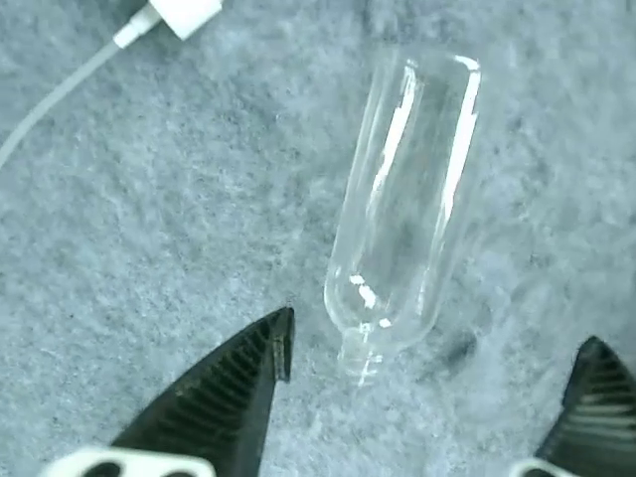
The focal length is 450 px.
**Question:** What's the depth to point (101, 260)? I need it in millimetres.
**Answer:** 169 mm.

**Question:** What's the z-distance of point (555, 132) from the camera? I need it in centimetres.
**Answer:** 16.8 cm.

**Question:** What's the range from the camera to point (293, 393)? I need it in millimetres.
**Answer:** 186 mm.

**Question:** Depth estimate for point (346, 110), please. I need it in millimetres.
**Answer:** 161 mm.

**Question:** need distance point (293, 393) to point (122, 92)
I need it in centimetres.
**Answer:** 13.1 cm.

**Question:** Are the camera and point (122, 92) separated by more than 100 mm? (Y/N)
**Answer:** Y.

